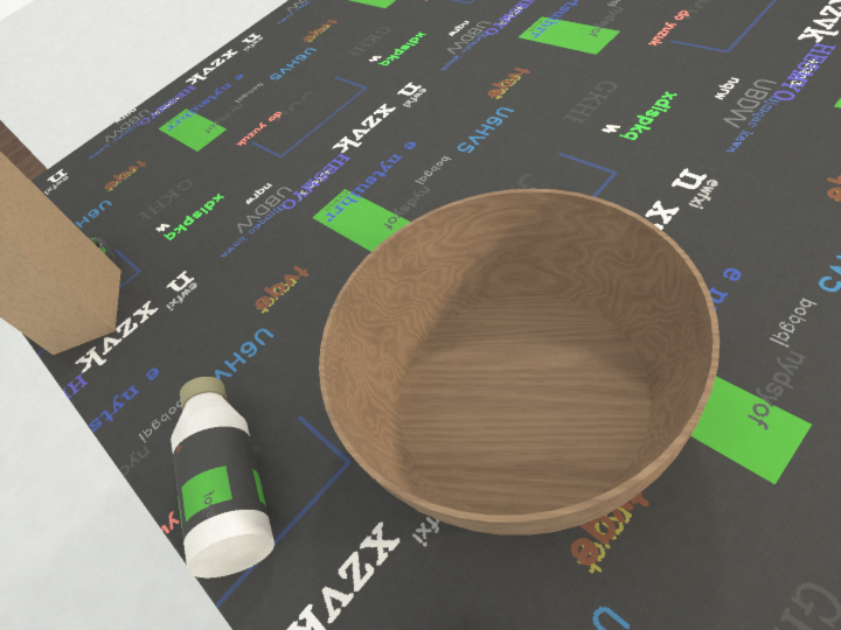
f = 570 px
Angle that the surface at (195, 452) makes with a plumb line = 90°
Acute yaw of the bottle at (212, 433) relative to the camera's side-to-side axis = 67°
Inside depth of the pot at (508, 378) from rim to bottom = 7.7 cm
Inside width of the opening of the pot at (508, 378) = 20.3 cm
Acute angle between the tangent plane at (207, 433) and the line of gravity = 69°
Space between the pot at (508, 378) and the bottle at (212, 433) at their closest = 7.4 cm
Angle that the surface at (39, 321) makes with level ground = 90°
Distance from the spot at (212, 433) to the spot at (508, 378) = 19.2 cm
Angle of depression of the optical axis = 51°
